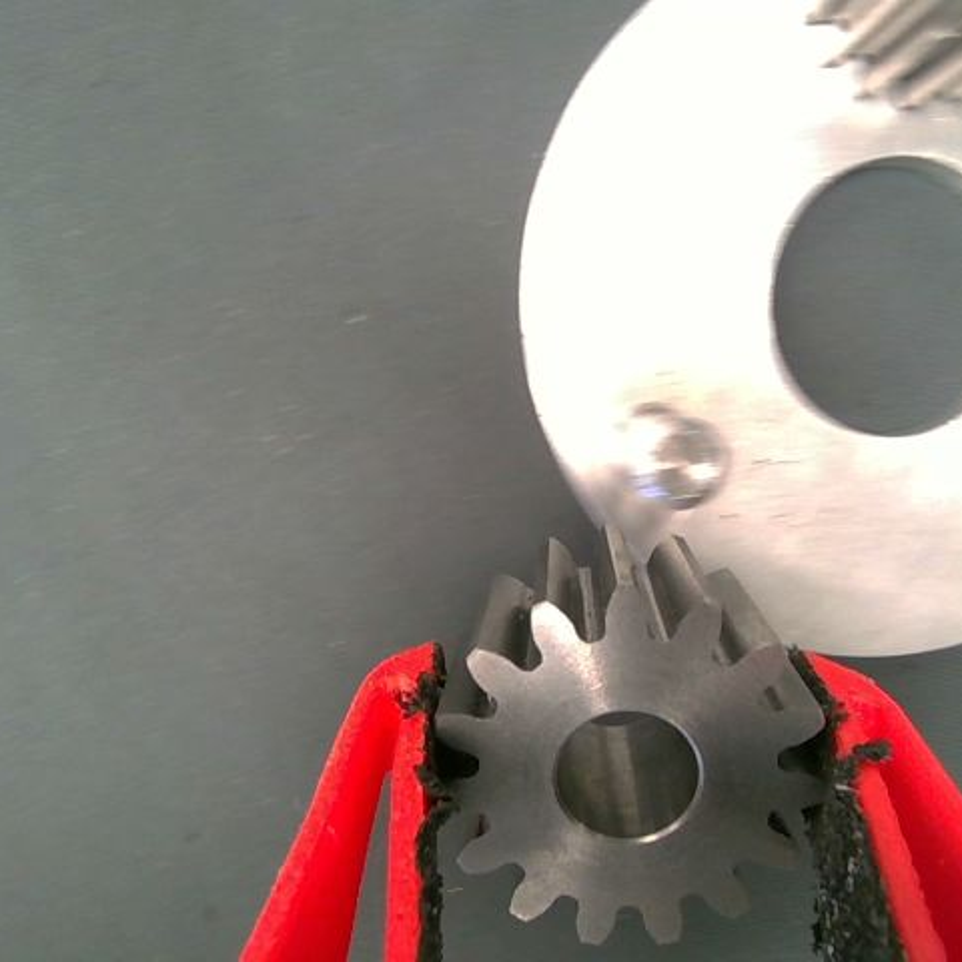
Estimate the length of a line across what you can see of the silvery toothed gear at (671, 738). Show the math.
Real span ≈ 3.9 cm
Edges: (441, 738), (810, 738)
Apparent span = 810 − 441 = 369 px
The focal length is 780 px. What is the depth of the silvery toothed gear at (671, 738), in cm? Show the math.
Distance from the camera = focal length × real span / apparent span = 780 × 3.9 / 369 = 8.2 cm
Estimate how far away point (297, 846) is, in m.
0.067
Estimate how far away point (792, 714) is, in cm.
8.1
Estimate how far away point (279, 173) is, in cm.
13.9
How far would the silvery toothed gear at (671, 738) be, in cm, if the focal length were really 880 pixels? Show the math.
Distance from the camera = focal length × real span / apparent span = 880 × 3.9 / 369 = 9.3 cm
